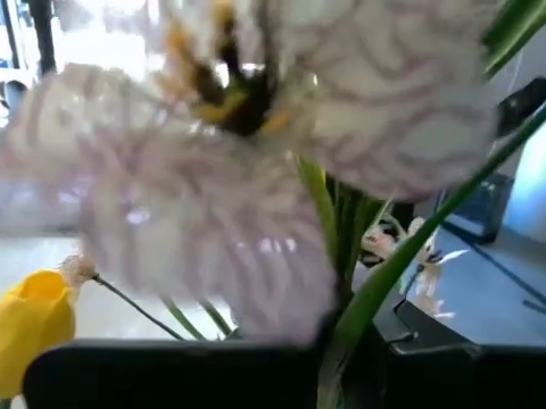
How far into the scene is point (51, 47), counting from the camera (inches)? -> 43.0 in
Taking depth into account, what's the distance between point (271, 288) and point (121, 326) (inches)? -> 22.3 in
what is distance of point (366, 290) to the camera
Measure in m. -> 0.078 m
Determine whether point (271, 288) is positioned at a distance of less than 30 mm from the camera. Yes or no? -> No
